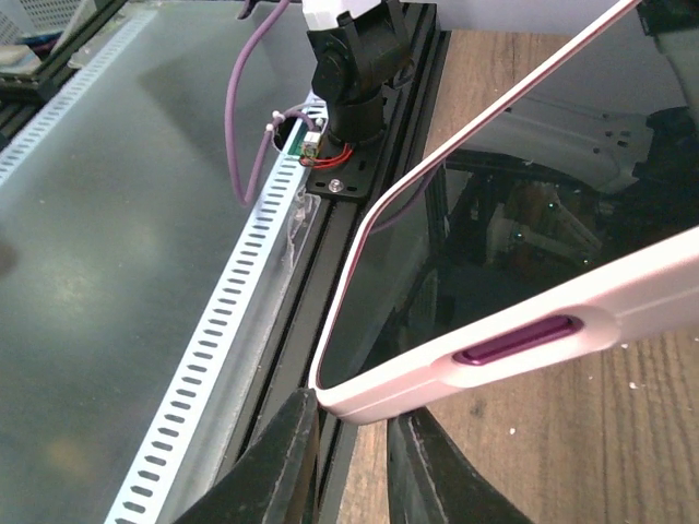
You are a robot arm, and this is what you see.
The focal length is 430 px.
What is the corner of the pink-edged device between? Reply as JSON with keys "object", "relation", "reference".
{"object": "corner of the pink-edged device", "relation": "between", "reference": "black gripper fingers"}
What's the depth of the purple oblong side button at (513, 341) in this frame? In centimetres, please. Roughly is fine.
6
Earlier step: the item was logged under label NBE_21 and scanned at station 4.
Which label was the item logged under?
NBE_21
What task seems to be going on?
A gripper seems to be holding or handling a phone in a pink case by its corner.
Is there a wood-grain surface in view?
Yes, there is.
